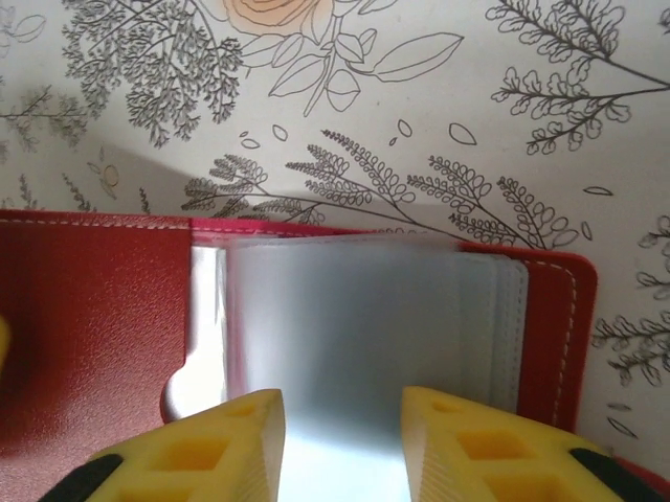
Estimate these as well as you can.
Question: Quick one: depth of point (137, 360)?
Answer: Approximately 11.4cm.

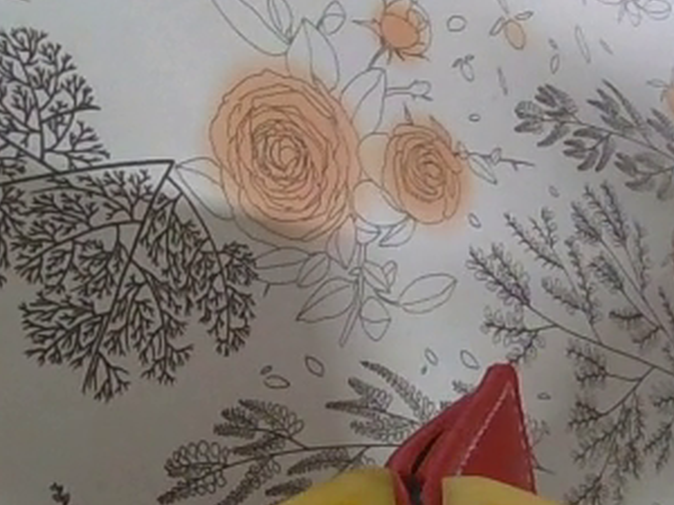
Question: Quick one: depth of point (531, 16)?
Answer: Approximately 26.5cm.

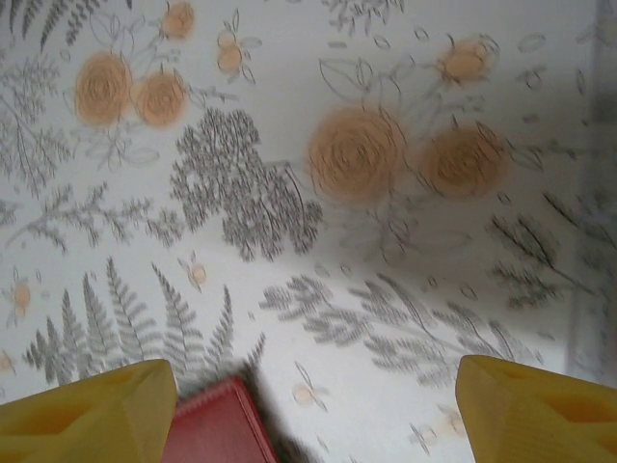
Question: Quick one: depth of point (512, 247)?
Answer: Approximately 13.6cm.

